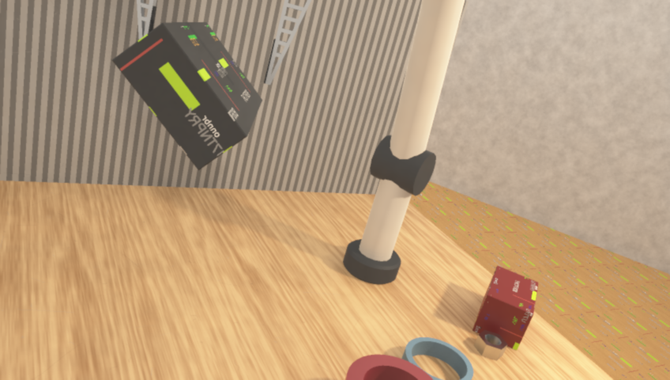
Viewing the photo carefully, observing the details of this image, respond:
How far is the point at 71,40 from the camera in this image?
0.892 meters

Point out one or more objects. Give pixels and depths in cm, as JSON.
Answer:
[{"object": "box", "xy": [192, 88], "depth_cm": 36.5}, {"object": "nut", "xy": [490, 345], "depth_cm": 82.8}]

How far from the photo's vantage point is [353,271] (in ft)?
3.092

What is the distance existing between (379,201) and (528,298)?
273 mm

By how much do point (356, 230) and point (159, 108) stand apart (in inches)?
30.27

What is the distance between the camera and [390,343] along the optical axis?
80.7 centimetres

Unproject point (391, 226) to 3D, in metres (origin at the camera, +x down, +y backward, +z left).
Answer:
(0.057, -0.921, -0.090)

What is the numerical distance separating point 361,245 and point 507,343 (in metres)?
0.271

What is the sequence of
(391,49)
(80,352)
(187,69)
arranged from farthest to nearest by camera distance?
1. (391,49)
2. (80,352)
3. (187,69)

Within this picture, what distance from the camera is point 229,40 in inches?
39.42

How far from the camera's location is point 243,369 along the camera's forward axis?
68.5 cm

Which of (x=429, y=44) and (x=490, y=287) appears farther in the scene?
(x=490, y=287)

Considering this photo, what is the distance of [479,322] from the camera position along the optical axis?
88.2cm

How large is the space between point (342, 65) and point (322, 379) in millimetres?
631

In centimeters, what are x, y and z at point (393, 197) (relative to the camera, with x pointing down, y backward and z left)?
(1.2, -90.2, -9.1)

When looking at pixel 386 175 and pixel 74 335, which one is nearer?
pixel 74 335

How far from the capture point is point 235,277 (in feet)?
2.811

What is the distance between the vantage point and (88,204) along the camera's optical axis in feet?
3.083
